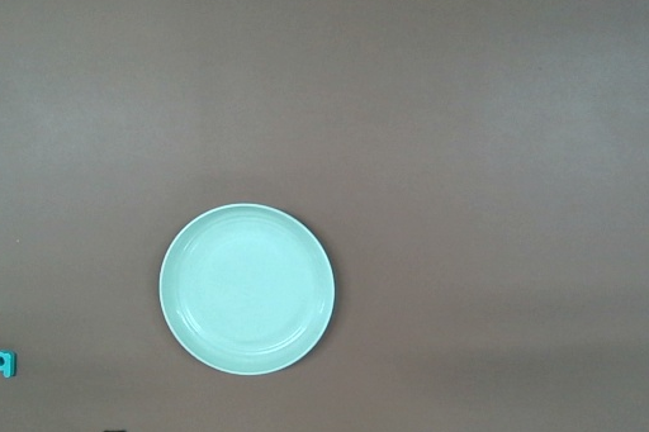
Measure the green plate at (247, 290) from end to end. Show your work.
Real size ~ 20.0 cm
Endpoints: (159, 290), (335, 290)
Size in the image = 335 - 159 = 176 px
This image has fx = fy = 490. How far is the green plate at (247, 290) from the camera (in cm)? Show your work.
Distance from the camera = focal length * real size / size in the image = 490 * 20.0 / 176 = 55.7 cm
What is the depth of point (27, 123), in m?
0.557
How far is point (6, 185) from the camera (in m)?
0.570
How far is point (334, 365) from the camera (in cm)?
58.9
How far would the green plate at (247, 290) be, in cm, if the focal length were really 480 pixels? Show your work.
Distance from the camera = focal length * real size / size in the image = 480 * 20.0 / 176 = 54.5 cm
